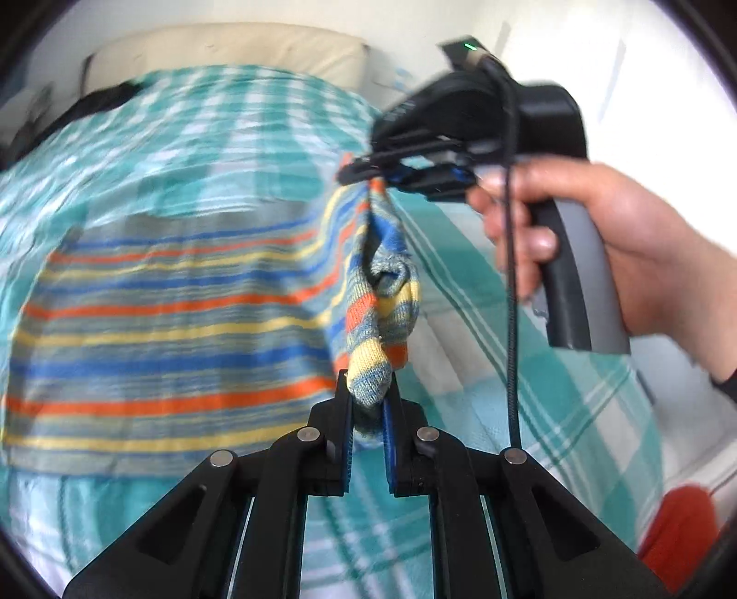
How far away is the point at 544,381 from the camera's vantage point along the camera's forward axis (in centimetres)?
22.5

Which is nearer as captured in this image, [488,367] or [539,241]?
[539,241]

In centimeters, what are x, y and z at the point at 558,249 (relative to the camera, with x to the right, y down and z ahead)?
(9.7, -2.8, 11.5)

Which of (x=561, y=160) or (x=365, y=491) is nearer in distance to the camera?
(x=561, y=160)

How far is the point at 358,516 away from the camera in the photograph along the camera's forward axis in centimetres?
12.0

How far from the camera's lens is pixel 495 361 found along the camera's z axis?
0.231 meters

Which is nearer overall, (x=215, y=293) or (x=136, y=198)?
(x=215, y=293)

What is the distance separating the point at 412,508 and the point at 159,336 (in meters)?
0.192

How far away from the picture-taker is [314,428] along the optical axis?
0.078 metres

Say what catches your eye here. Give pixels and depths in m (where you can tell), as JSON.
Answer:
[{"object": "teal checked bed cover", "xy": [544, 396], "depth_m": 0.212}, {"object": "cream headboard", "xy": [221, 46]}, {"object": "striped knit garment", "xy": [175, 331], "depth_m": 0.163}]

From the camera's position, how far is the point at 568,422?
19.5 centimetres

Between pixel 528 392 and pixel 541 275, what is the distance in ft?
0.458

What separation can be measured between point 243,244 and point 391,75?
5.648 ft

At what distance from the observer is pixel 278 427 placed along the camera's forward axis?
0.143m

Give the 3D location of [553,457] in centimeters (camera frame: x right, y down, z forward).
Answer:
(15.5, 12.3, 16.8)

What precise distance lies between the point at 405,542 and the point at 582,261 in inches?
6.72

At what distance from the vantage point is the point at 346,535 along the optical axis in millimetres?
111

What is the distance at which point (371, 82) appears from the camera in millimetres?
1312
